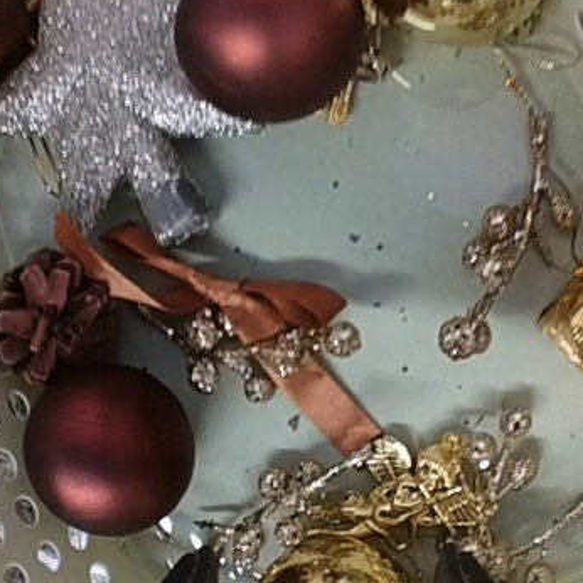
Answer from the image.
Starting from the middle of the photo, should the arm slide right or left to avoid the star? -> right
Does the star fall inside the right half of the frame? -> no
